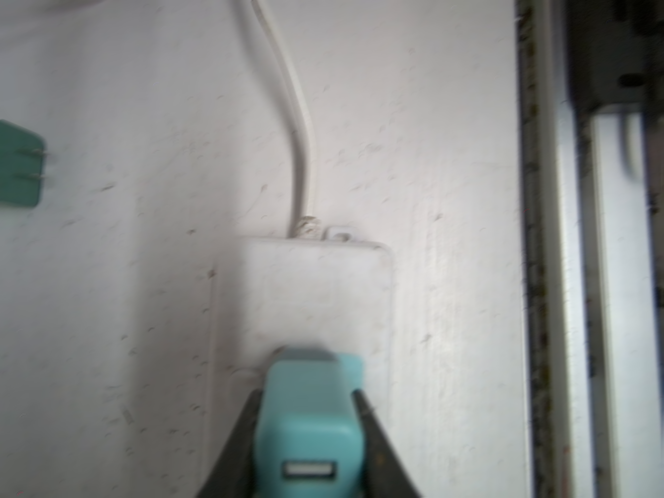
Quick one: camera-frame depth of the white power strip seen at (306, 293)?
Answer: about 11.8 centimetres
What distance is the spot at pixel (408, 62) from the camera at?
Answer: about 15.4 centimetres
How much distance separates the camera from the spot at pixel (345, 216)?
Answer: about 15.1 centimetres
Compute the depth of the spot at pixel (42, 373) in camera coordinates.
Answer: about 14.9 centimetres
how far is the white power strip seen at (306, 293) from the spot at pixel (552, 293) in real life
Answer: about 12.6 centimetres
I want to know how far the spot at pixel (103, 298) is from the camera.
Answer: about 15.0 centimetres
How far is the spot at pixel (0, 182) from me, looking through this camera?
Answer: about 13.4 centimetres
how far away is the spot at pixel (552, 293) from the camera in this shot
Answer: about 15.3 centimetres
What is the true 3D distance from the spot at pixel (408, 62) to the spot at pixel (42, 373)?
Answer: about 26.5 centimetres
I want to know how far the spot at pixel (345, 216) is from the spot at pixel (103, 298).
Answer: about 14.6 centimetres
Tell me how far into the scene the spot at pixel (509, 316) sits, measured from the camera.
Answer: about 14.8 centimetres
